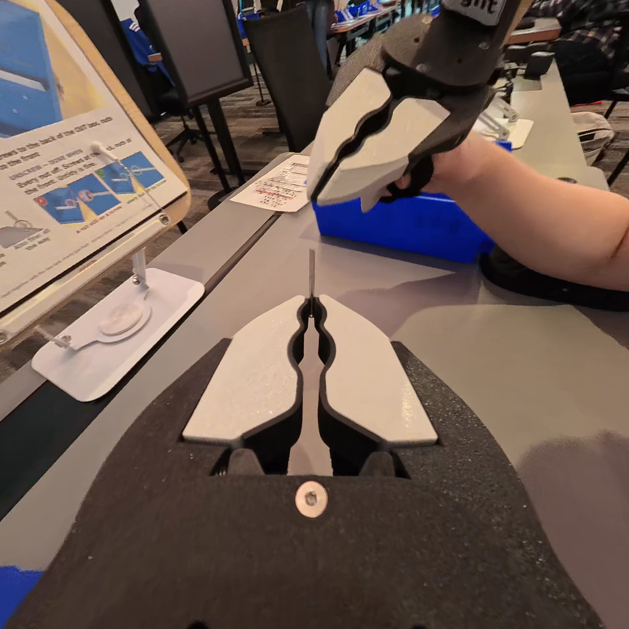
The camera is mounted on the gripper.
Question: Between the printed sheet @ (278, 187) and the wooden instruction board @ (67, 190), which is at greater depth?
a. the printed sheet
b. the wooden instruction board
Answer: a

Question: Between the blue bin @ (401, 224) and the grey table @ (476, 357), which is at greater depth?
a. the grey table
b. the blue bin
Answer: b

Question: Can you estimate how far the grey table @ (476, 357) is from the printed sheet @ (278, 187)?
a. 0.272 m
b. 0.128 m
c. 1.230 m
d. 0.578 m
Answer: d

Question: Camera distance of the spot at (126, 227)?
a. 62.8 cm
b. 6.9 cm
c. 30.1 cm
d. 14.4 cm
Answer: c

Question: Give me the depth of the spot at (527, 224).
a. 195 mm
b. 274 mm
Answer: b

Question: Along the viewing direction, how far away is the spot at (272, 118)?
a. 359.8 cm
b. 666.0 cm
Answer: a

